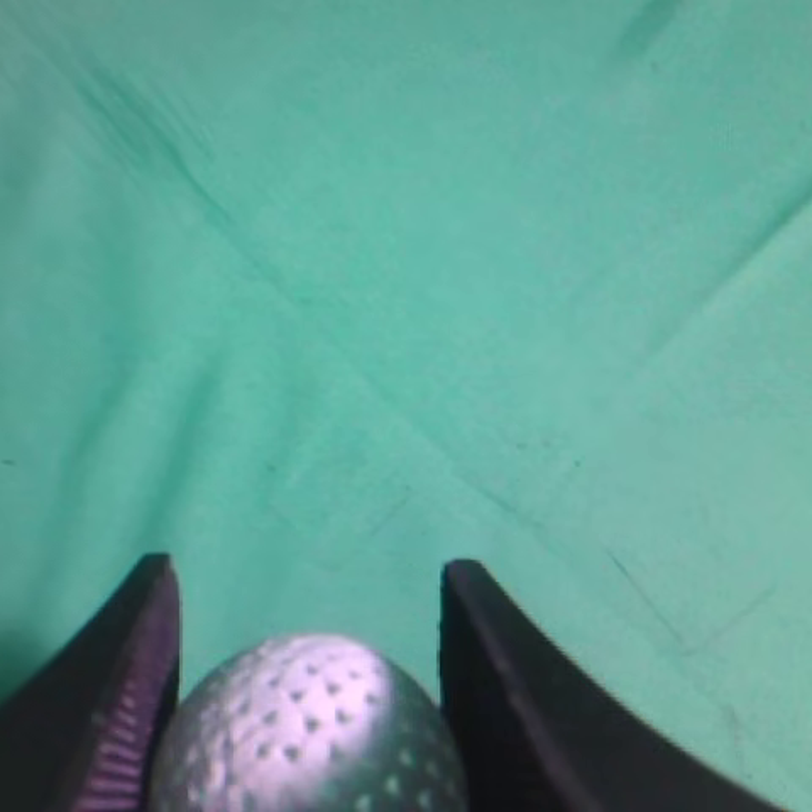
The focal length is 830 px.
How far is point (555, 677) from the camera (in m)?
0.086
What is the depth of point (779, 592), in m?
0.236
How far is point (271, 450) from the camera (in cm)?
25.1
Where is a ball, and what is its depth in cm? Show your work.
Pixel: (308, 729)
Endpoints: (171, 723), (444, 723)
Span in the image = 444 - 171 = 273 px
Real span ≈ 3.2 cm
Depth = focal length * real span / span in the image = 830 * 3.2 / 273 = 9.7 cm
